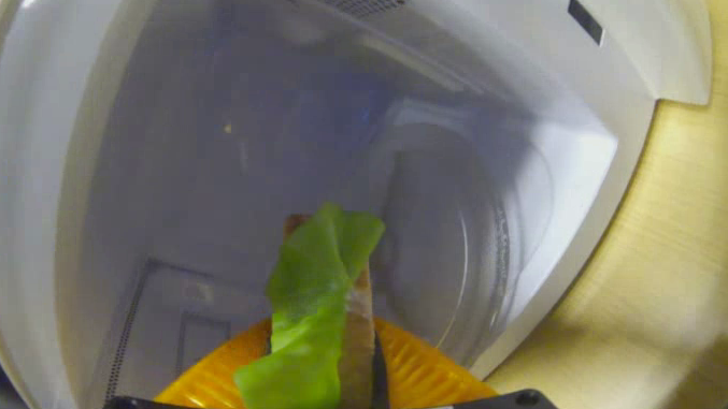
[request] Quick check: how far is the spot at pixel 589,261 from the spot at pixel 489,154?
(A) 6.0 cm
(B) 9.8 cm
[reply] B
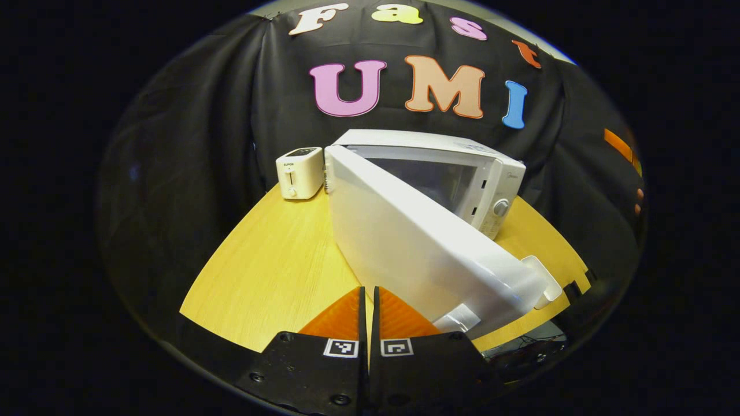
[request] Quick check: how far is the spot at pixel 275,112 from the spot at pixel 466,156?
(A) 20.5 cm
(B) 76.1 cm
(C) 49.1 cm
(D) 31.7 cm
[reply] B
